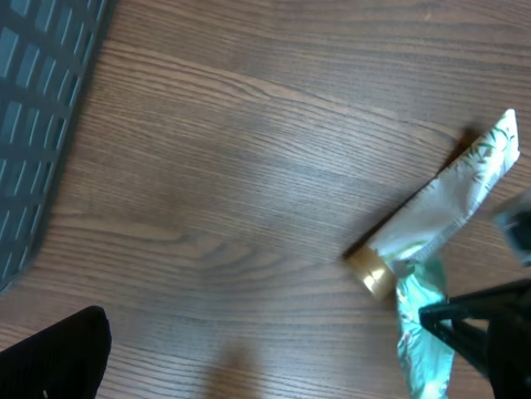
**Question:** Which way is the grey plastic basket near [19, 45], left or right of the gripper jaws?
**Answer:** left

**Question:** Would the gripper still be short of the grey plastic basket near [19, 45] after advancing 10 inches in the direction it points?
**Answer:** No

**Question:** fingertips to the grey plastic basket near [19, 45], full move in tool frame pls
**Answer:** Left: 6.5 inches / up: 2.4 inches / forward: 6.4 inches

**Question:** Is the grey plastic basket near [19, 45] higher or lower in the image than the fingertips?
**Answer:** Higher

